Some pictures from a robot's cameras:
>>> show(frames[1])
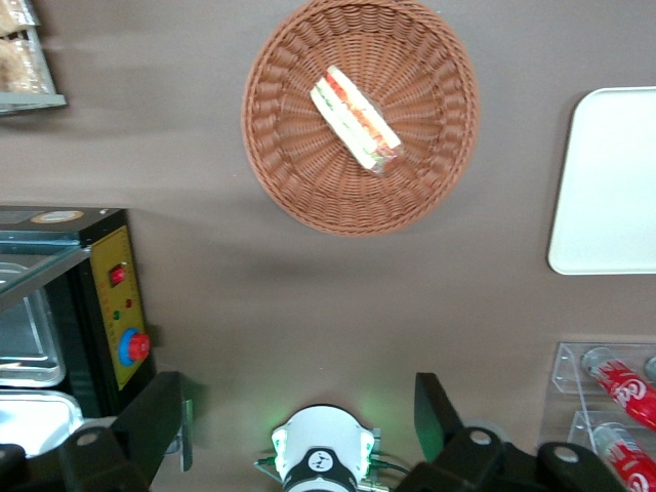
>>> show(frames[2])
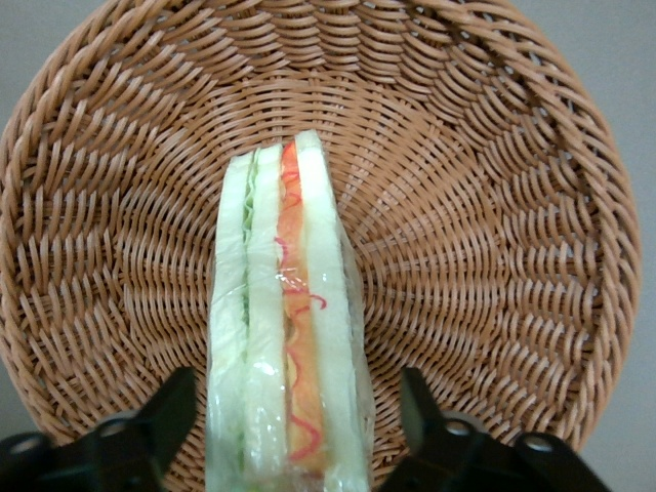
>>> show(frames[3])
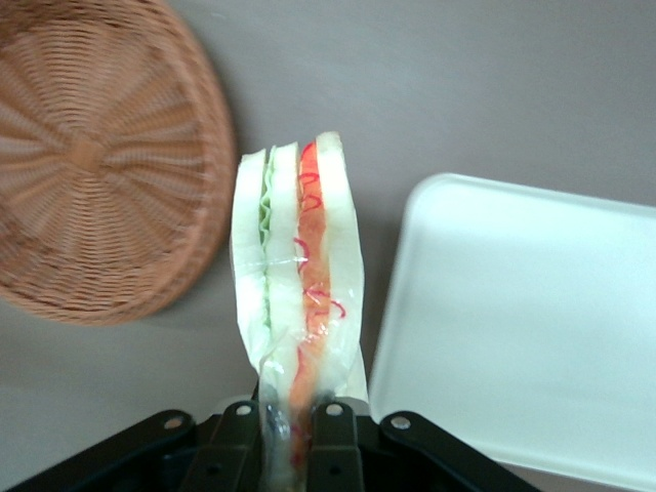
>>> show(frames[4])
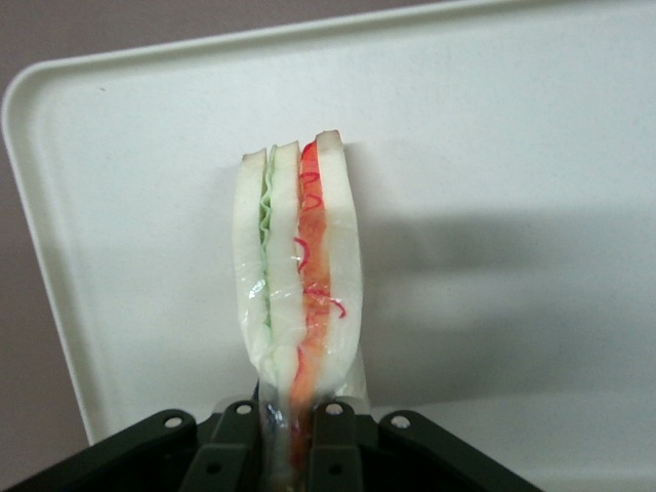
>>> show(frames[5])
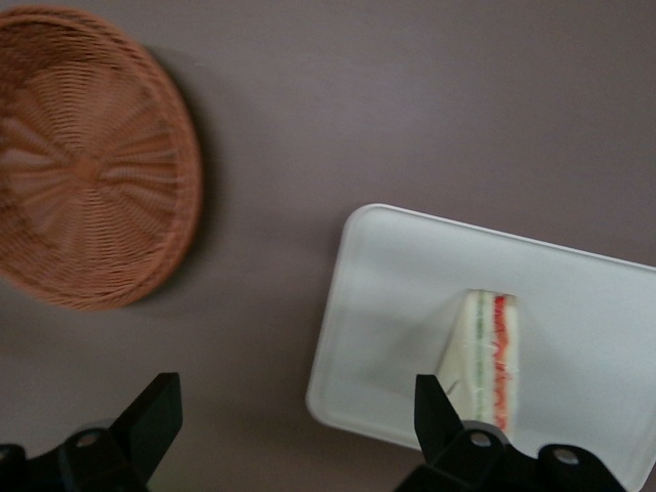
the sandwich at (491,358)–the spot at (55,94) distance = 20 in
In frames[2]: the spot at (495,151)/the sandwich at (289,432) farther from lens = The spot at (495,151)
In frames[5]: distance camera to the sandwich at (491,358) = 15 in
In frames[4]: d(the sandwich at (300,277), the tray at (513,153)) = 5 in
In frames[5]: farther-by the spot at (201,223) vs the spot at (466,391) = 3 in
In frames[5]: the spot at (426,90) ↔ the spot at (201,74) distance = 9 in
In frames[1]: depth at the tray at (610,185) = 22 in
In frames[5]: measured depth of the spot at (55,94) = 16 in
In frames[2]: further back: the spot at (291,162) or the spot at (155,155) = The spot at (155,155)
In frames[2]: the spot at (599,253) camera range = 7 in
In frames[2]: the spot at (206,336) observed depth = 9 in
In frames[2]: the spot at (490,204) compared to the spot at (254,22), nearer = The spot at (254,22)
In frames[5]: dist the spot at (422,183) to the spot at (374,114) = 3 in
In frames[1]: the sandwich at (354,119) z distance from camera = 18 in
